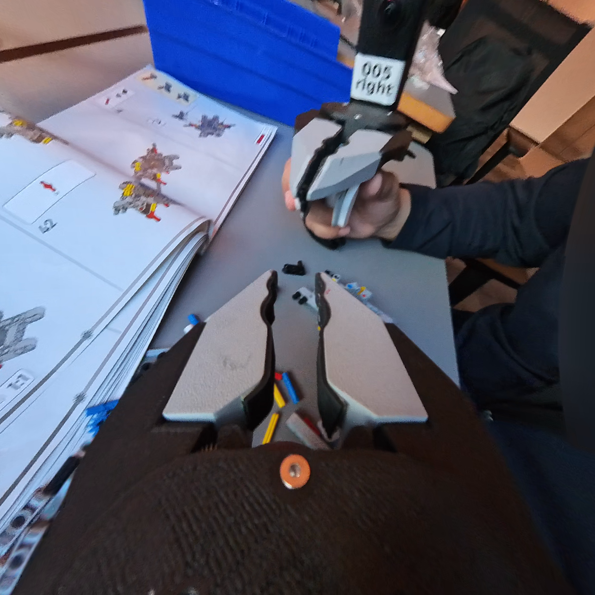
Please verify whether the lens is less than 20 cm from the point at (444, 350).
No.
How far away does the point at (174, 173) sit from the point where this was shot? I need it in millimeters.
Approx. 265 mm.
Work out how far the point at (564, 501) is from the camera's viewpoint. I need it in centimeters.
Approx. 17.9 cm.
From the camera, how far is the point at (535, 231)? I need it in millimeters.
Approx. 301 mm.
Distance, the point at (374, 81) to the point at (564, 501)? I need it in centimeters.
Approx. 35.4 cm.
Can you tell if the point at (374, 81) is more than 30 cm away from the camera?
No.
